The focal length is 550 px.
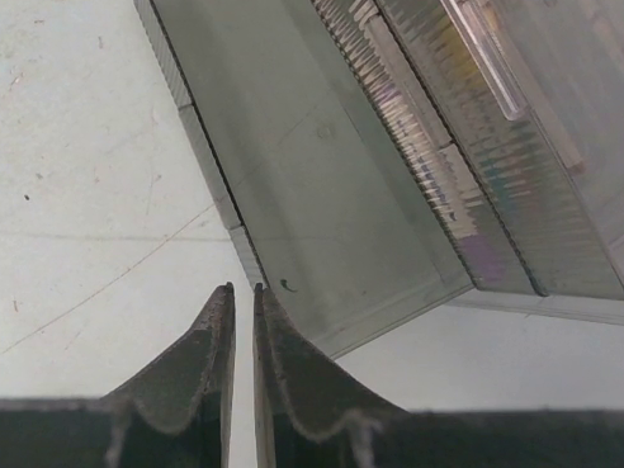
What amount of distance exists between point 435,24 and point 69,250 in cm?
22.7

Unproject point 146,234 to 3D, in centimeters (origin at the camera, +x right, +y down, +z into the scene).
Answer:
(-10.0, 0.0, 32.0)

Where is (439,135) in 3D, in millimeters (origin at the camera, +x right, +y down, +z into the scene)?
(59, -47, 267)

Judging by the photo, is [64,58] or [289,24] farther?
[289,24]

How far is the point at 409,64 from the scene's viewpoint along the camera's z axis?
10.18 inches

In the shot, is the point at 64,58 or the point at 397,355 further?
the point at 397,355

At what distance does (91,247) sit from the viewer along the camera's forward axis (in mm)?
310

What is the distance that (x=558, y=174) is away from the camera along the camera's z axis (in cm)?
21.6

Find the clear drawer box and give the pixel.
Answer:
(494,121)

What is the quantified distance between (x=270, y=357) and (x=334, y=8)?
23.8 cm

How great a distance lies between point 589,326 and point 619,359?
1.33 inches

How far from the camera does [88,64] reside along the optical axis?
31.6 cm

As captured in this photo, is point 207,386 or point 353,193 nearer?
point 207,386

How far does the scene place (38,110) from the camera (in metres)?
0.30

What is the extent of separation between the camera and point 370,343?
0.36m

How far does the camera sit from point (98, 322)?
308 millimetres

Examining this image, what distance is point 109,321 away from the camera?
310 mm

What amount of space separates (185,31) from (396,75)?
0.14 meters
